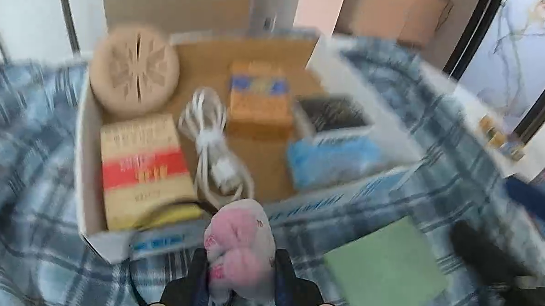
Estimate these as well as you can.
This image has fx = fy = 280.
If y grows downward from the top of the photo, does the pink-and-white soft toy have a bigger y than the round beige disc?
Yes
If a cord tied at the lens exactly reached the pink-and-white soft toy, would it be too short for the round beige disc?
Yes
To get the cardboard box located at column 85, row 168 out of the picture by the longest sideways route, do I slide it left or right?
Right
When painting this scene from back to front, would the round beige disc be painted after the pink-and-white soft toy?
No
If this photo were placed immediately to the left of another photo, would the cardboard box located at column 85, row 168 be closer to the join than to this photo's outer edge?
No
